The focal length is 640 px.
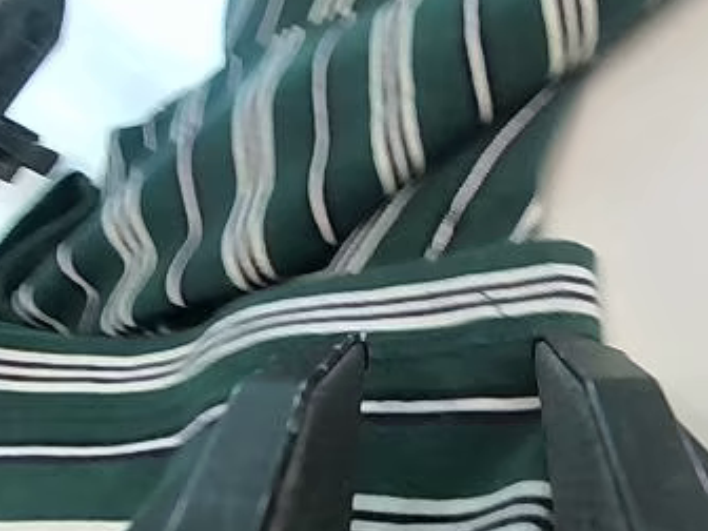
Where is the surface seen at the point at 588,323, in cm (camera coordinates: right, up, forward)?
(4.1, -1.0, 10.7)

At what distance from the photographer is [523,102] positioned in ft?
0.497

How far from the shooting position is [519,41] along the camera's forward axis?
0.481 ft

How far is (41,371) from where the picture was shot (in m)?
0.192

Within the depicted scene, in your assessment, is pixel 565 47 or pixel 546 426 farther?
pixel 565 47

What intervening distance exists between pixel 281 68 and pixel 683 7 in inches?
4.11

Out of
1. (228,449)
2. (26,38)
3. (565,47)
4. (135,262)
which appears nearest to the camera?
(228,449)

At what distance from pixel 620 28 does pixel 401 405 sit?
0.101 m

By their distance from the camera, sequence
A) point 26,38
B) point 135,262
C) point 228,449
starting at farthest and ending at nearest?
point 26,38 → point 135,262 → point 228,449

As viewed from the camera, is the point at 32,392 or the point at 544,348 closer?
the point at 544,348

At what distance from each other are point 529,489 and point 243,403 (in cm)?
4.9

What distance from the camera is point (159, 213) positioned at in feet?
0.699

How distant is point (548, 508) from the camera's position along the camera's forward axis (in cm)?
9.0

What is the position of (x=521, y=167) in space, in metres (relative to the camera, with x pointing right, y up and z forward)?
(0.038, 0.022, 0.143)

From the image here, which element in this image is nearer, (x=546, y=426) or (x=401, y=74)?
(x=546, y=426)

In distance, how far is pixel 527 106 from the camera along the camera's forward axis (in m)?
0.151

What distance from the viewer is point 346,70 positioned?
0.561 feet

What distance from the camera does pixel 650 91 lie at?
0.137 meters

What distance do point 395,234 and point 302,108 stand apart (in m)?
0.047

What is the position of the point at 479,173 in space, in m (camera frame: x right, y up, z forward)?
(0.029, 0.021, 0.148)

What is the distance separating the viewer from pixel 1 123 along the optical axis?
34.2 centimetres

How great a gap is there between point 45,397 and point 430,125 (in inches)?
5.10

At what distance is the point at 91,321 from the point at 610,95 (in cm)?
18.1
